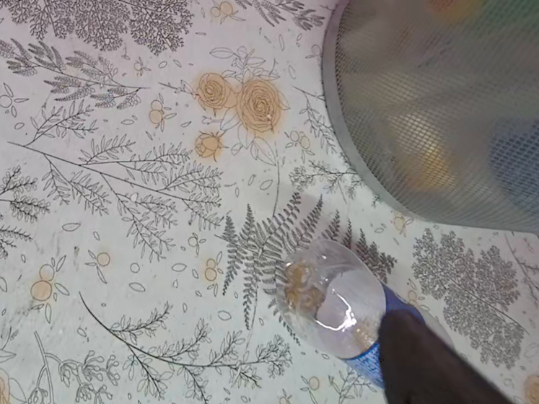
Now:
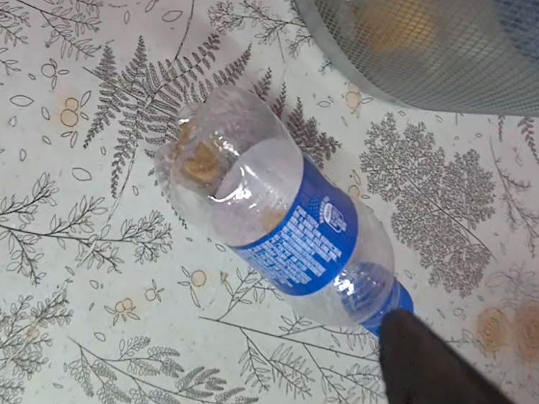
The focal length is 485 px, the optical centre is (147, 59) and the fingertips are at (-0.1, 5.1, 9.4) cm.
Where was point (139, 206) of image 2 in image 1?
[265, 333]
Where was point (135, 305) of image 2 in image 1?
out of view
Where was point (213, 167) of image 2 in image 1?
[320, 300]
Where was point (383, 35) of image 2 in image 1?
[417, 181]
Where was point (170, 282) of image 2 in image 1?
[295, 389]
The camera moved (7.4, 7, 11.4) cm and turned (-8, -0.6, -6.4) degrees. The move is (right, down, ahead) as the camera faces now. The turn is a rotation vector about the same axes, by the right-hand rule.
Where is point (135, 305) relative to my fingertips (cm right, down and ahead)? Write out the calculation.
Match in image 1: out of view, so can't triangulate
Estimated depth ≈ 24.5 cm
Right of the camera ≈ -0.6 cm
Down from the camera ≈ 11.6 cm
From the fingertips = (right, down, depth) − fingertips = (-0.6, 11.6, 24.5) − (-0.1, 5.1, 9.4) = (-0.5, 6.5, 15.1) cm
If I closed now, would that point be between the fingertips? no
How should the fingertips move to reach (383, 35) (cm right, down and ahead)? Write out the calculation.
Match in image 1: (417, 181)
Lens distortion: small, but non-square pixels can throw off triangulation
Estimated depth ≈ 24.4 cm
Right of the camera = (x − centre x) × depth / focal length = (383 − 147) × 24.4 / 485 = 11.9 cm
Down from the camera = (y − centre y) × depth / focal length = (35 − 59) × 24.4 / 485 = -1.2 cm
From the fingertips = (right, down, depth) − fingertips = (11.9, -1.2, 24.4) − (-0.1, 5.1, 9.4) = (12.0, -6.3, 15.0) cm
If I closed now, would that point be between the fingertips? no
